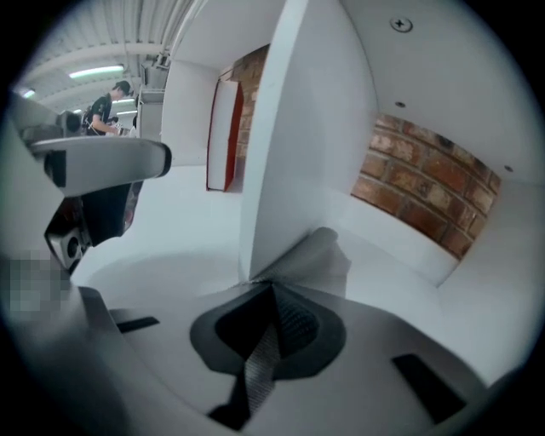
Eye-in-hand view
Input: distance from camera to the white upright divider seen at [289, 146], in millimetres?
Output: 57 millimetres.
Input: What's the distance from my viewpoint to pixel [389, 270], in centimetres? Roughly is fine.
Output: 16 centimetres.
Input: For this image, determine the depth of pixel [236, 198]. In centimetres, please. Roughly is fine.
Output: 31 centimetres.
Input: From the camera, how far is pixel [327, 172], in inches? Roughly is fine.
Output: 4 inches.
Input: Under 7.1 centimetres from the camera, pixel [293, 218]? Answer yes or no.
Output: No.
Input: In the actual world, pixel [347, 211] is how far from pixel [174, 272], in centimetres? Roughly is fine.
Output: 30 centimetres.
